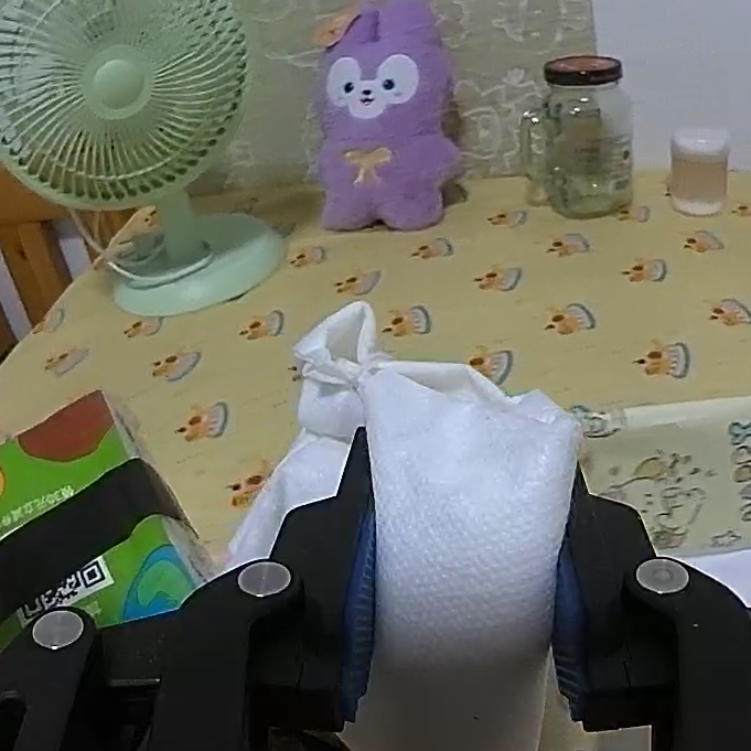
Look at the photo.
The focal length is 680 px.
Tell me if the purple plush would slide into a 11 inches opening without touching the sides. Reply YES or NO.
YES
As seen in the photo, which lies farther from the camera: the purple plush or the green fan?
the purple plush
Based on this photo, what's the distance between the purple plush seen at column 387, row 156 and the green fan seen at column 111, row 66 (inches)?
about 10.7 inches
